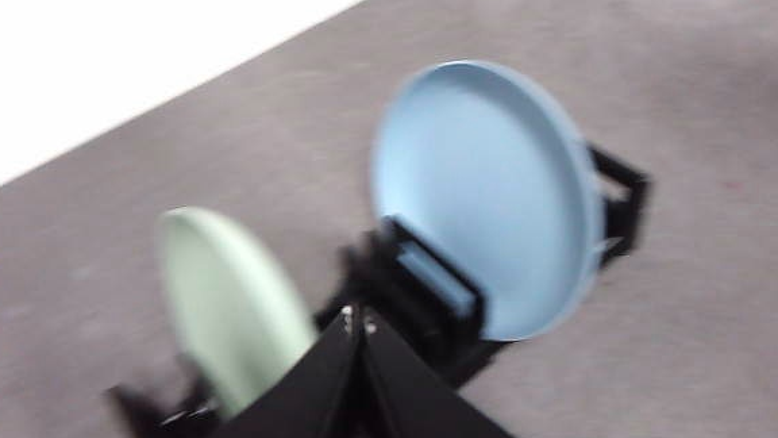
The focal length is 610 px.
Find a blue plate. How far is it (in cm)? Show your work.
Position in the image: (485, 169)
Edge pixels: (405, 87), (583, 292)
Size in pixels = √((583 − 405)² + (292 − 87)²) = 271 px
True size ≈ 19.5 cm
Distance from the camera = focal length × true size / size in pixels = 610 × 19.5 / 271 = 43.9 cm
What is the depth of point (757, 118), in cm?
60.1
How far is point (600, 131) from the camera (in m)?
0.621
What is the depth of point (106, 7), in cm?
67.1
